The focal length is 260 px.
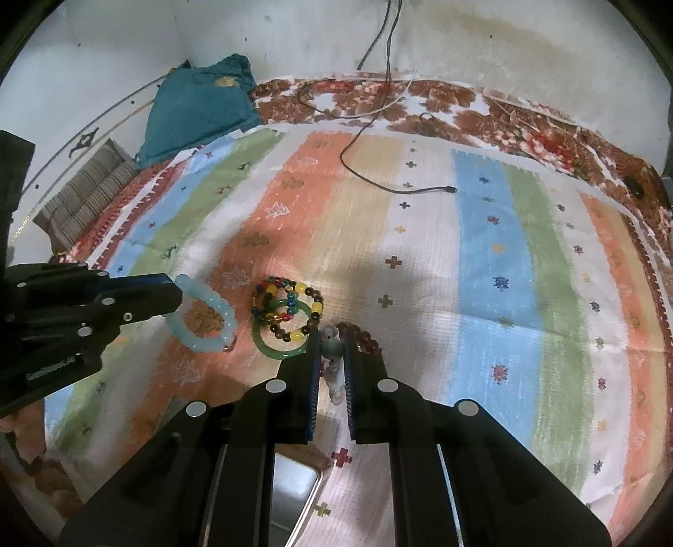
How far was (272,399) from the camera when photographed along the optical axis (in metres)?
0.070

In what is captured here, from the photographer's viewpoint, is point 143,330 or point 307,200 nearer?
point 143,330

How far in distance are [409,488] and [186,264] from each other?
0.381 meters

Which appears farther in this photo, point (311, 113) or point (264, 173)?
point (311, 113)

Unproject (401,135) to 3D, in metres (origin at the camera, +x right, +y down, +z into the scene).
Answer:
(0.147, -0.313, 0.502)

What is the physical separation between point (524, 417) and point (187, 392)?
0.359 m

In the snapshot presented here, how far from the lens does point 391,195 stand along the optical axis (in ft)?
1.255

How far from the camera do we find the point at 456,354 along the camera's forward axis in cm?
23.3

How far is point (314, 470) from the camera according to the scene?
13.5 cm

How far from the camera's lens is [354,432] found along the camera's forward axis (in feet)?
0.222

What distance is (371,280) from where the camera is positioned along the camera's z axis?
29.7 centimetres

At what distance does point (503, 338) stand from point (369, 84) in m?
0.794

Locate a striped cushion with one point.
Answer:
(84, 194)

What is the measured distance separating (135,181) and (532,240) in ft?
3.052

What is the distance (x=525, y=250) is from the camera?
0.980ft

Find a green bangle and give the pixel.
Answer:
(279, 346)

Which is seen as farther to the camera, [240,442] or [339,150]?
[339,150]

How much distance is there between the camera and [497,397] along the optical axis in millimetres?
201

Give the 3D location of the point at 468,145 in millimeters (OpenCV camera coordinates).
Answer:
(298, -292, 473)
